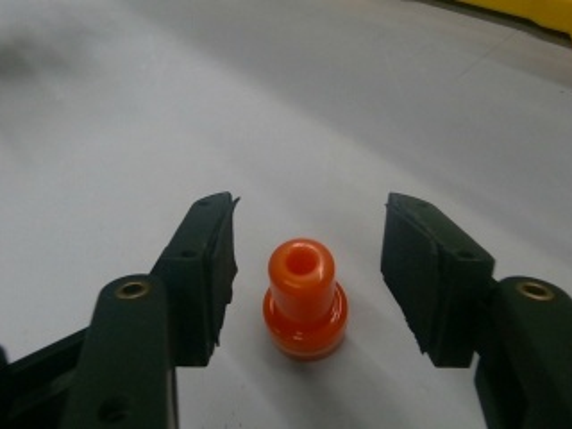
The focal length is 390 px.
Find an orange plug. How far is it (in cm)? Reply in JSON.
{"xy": [306, 299], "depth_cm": 10.3}
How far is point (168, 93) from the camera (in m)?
0.227
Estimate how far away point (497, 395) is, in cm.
6.6
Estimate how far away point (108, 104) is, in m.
0.226
